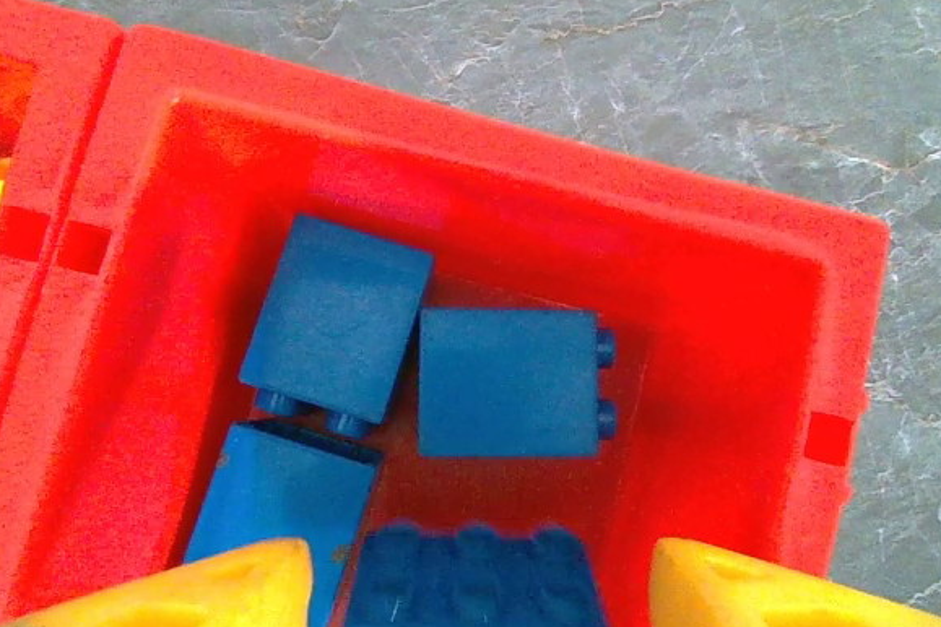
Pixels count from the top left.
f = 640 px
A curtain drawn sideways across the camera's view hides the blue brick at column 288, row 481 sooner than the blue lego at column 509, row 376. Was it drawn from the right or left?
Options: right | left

left

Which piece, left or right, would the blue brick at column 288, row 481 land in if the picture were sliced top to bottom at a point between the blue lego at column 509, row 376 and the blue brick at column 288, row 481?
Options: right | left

left

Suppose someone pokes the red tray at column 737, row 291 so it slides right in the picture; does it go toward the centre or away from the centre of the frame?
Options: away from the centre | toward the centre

away from the centre

